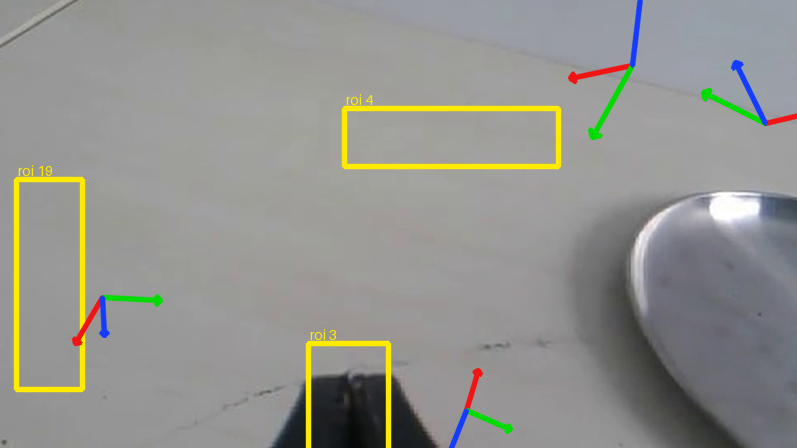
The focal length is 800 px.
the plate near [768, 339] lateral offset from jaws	Right 21.7 centimeters
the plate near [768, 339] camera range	41.4 centimeters
